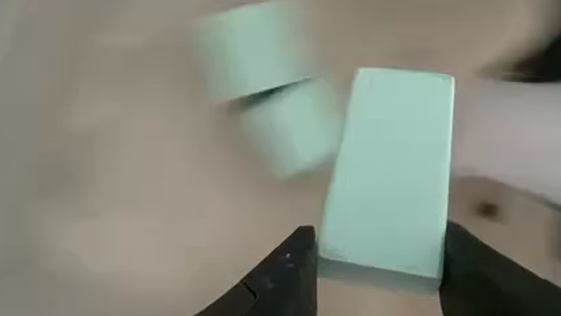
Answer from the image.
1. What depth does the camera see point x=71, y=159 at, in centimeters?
Around 18.0 centimeters
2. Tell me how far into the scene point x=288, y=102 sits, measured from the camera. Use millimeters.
Around 178 millimeters
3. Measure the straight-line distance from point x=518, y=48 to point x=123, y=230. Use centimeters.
Around 22.8 centimeters
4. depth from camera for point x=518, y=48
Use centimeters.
Around 23.3 centimeters
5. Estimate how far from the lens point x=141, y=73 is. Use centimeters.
Around 18.2 centimeters
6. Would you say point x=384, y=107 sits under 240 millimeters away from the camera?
Yes
